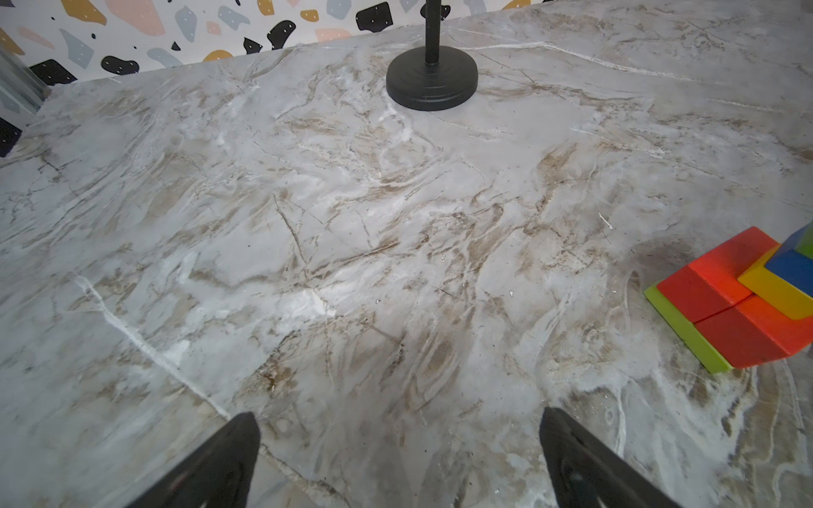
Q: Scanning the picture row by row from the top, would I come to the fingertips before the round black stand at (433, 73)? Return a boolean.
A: False.
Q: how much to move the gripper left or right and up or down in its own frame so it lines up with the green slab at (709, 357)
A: The in-plane displacement from the gripper axis to the green slab at (709, 357) amounts to 200 mm to the right and 42 mm down.
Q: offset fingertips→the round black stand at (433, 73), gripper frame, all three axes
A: You'd move 43 mm to the right, 129 mm up and 343 mm forward.
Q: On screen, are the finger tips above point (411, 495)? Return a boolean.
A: True.
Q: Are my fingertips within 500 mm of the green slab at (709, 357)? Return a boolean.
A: true
